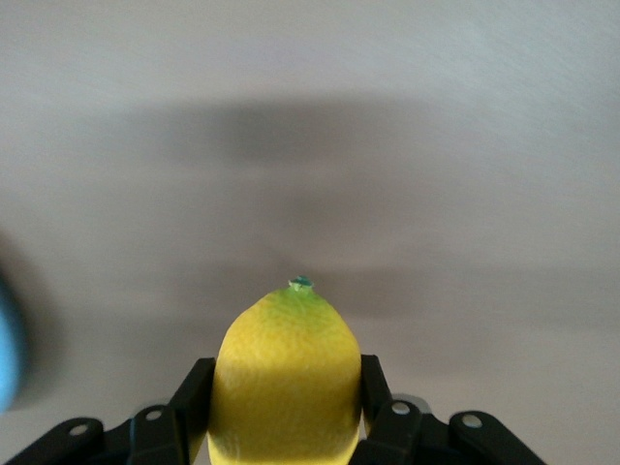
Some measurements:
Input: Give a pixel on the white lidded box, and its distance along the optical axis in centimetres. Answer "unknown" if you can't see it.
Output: unknown
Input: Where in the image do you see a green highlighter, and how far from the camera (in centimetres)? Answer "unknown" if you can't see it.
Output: unknown
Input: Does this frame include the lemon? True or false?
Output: true
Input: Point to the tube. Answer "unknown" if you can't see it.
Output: unknown
